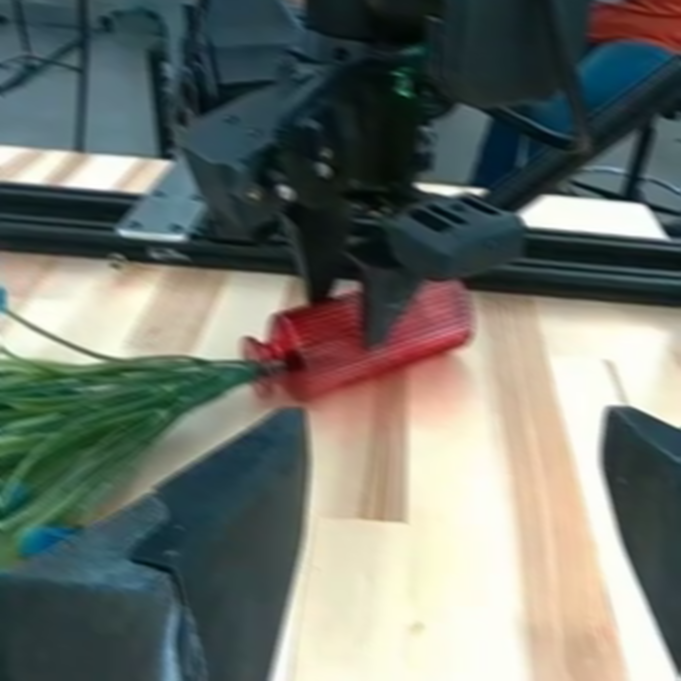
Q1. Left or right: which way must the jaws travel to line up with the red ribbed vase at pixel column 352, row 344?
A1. left

